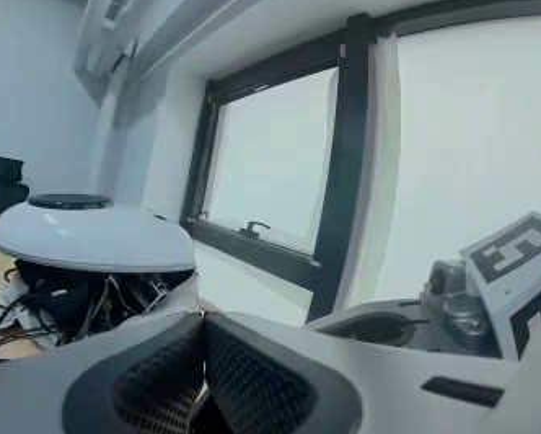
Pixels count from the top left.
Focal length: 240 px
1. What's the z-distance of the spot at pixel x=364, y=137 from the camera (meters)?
I'd estimate 0.738 m.
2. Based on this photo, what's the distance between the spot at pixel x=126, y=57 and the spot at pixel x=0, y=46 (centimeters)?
Estimated: 111.7 cm.
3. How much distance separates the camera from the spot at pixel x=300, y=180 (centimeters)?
Depth: 98.6 cm.
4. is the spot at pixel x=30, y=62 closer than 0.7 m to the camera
No.
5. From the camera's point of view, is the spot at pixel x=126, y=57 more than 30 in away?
Yes.
